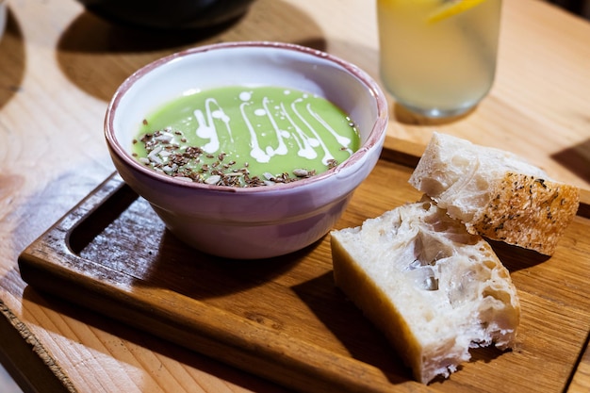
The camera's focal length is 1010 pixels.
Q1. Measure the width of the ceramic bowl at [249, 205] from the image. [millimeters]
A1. 139 millimeters

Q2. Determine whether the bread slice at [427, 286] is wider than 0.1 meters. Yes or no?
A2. No

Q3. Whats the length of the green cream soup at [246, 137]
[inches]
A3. 4.8 inches

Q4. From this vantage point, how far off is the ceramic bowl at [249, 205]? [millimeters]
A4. 481 millimeters

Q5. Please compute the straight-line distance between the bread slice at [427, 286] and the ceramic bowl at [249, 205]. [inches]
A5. 3.8 inches

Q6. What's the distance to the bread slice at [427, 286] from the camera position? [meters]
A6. 0.495 meters

